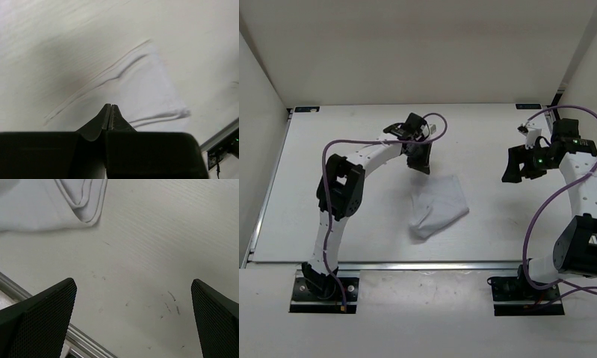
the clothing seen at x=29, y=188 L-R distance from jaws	16.5 centimeters to the left.
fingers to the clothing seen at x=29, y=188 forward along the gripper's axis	21.7 centimeters.
